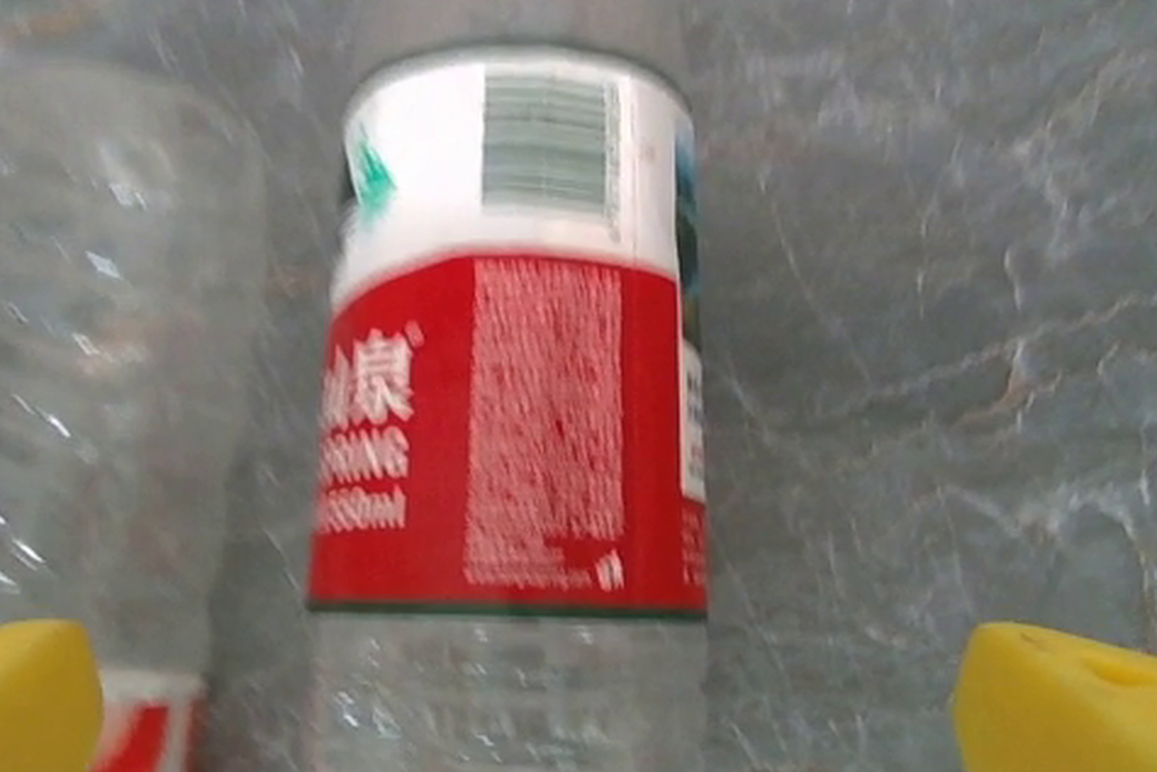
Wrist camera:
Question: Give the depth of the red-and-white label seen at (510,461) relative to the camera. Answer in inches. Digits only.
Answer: 5.3

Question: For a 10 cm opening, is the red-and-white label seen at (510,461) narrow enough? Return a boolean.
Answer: true

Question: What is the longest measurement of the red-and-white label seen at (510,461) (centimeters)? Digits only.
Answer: 8.8

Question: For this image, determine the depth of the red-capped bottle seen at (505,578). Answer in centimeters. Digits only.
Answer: 13.0

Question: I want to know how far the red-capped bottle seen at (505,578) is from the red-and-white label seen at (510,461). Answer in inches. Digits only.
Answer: 0.6

